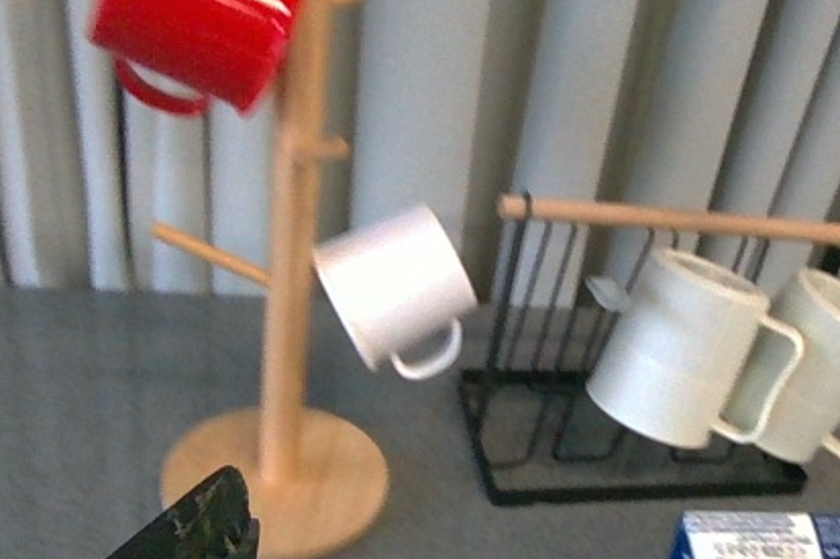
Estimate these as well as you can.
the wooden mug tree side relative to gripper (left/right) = left
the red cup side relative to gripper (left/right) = left
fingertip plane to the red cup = 9.4 in
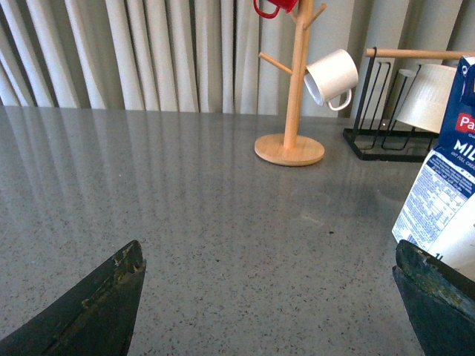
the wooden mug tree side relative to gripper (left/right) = right
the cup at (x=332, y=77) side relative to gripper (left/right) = right
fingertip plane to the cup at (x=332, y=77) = 15.3 in
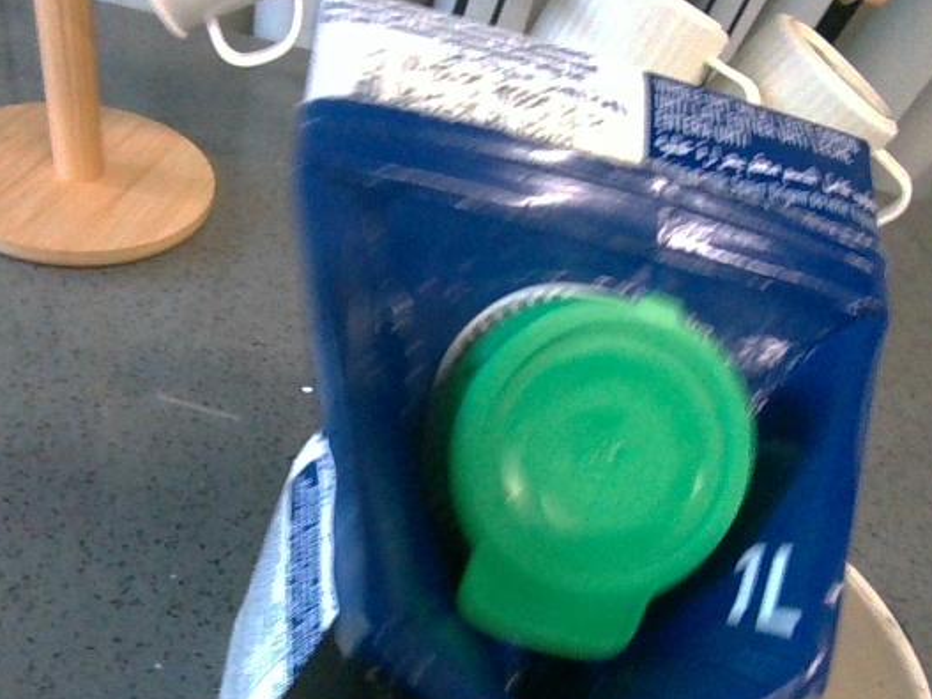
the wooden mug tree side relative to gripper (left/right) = left
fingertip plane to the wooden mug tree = 9.9 in
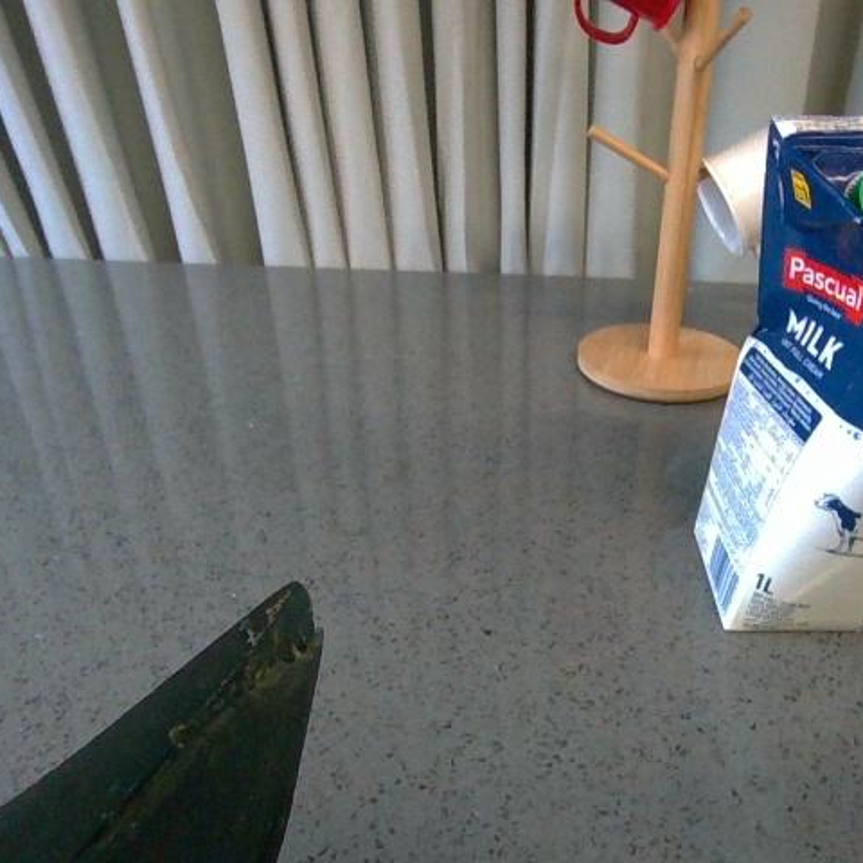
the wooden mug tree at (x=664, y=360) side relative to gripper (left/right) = right
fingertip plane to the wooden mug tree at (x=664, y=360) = 15.8 in
